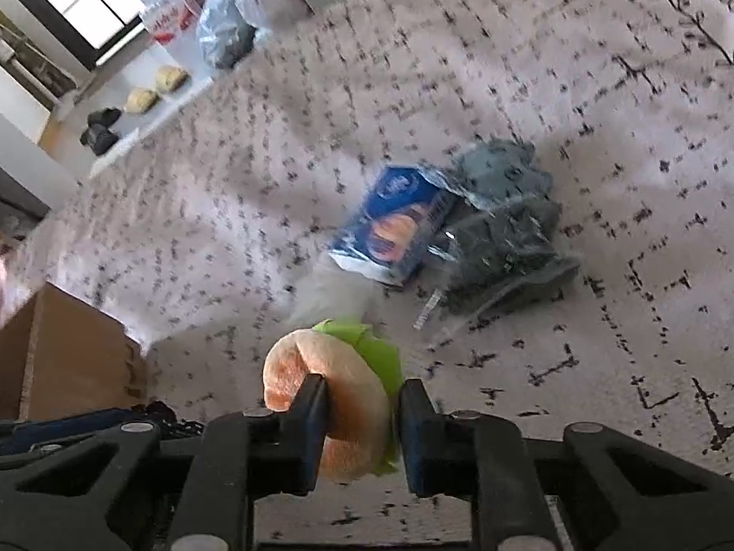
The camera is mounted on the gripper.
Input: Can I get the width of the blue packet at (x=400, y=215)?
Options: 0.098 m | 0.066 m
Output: 0.066 m
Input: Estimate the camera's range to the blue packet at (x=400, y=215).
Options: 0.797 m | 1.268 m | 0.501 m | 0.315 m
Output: 0.315 m
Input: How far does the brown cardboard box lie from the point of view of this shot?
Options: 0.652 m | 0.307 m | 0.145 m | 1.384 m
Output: 0.307 m
